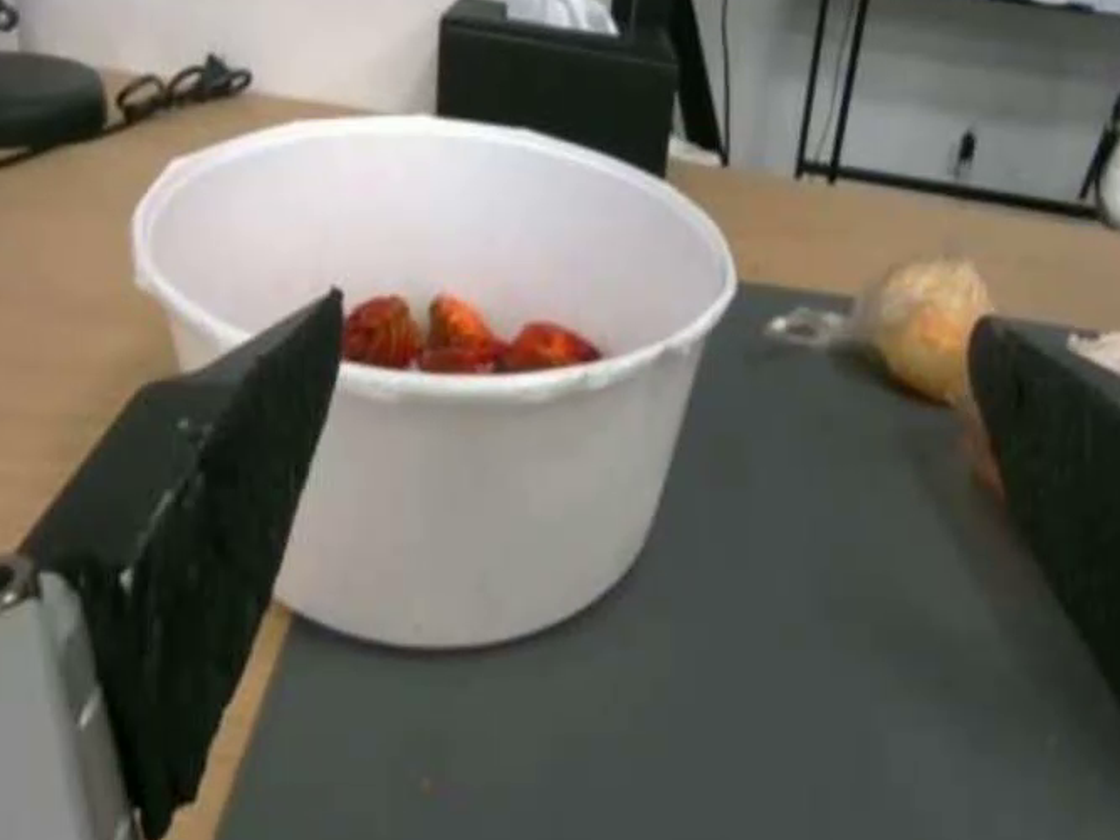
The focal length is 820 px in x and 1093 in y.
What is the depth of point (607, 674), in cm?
28.8
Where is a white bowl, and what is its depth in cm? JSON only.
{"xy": [476, 506], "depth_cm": 25.3}
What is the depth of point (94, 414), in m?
0.369
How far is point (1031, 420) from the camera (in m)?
0.106
